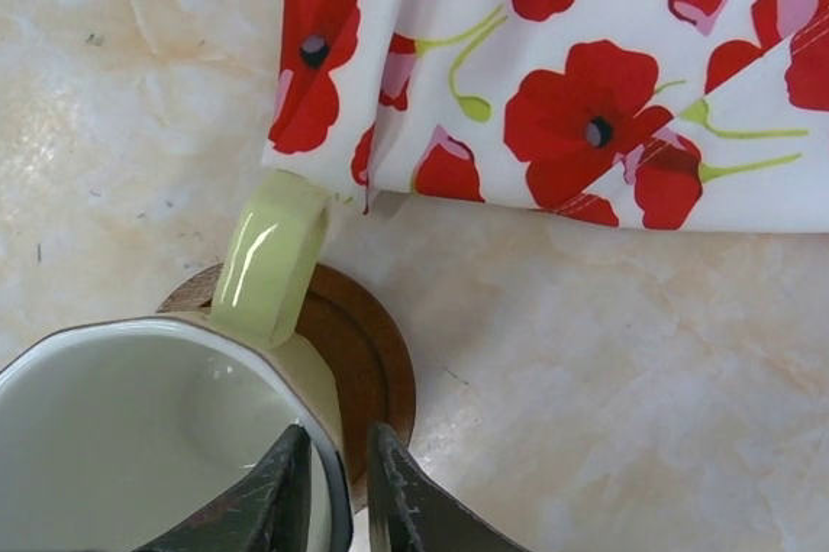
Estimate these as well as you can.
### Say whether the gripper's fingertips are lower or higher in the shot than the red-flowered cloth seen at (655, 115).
lower

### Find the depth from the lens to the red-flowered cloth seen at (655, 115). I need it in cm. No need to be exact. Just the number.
21

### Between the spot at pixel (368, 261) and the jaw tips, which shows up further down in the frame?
the jaw tips

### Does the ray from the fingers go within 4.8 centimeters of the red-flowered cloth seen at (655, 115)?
no

